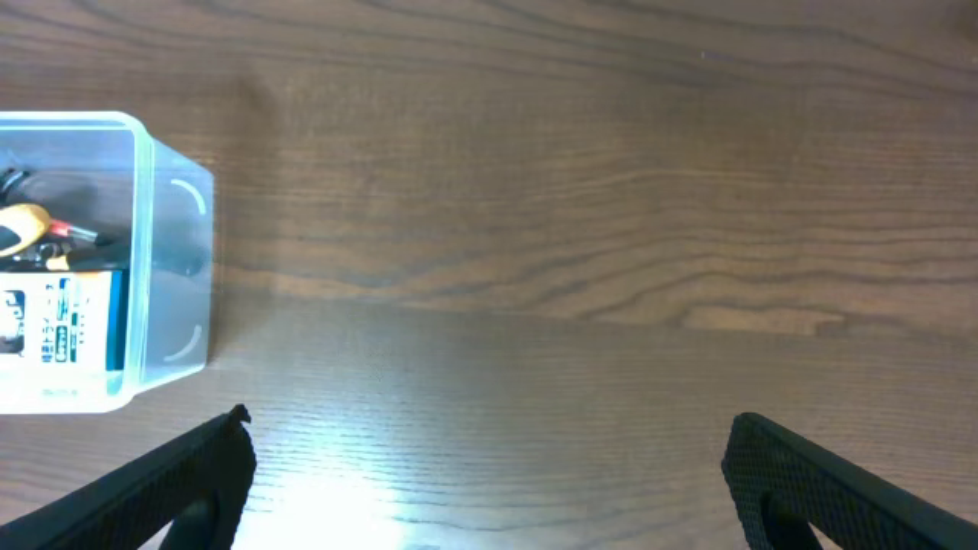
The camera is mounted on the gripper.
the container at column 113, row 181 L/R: left
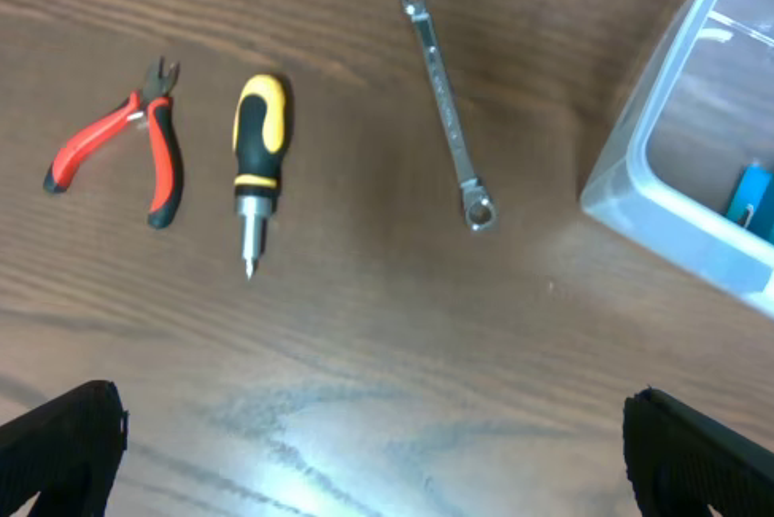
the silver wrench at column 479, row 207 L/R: right
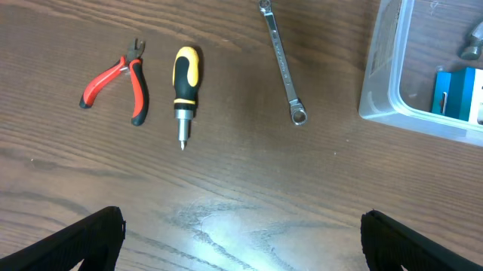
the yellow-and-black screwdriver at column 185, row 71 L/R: left
